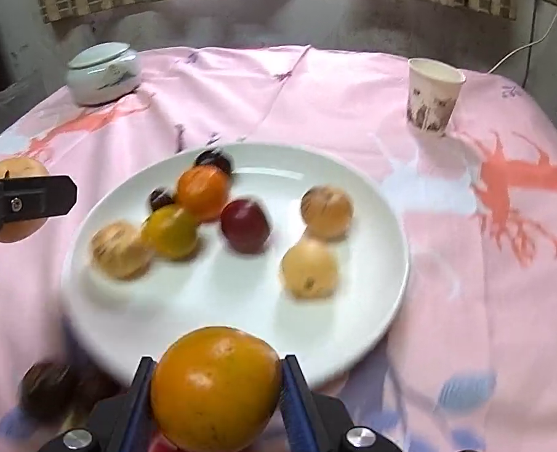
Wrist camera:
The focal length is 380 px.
Q1. Looking at this photo, would you say pixel (438,128) is nearer to the camera than pixel (202,446)? Answer yes or no.
A1. no

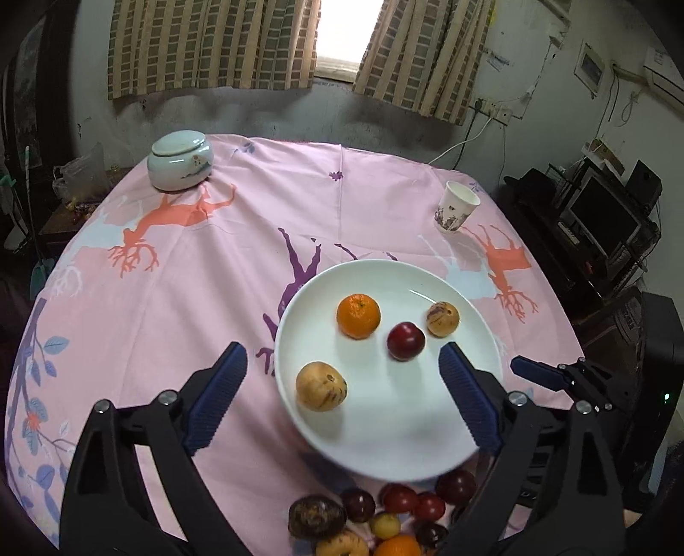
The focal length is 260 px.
Q2. Looking at this photo, would you say pixel (541,298) is nearer to the camera than pixel (303,169)? Answer yes or no.
A2. yes

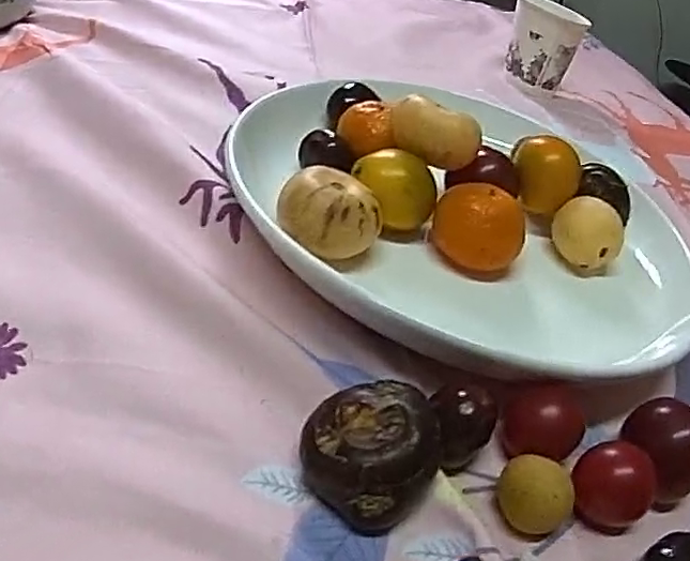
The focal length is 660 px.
Q3. Looking at this photo, would you say pixel (226,110) is nearer to the camera than pixel (508,268)? Answer yes or no.
A3. no

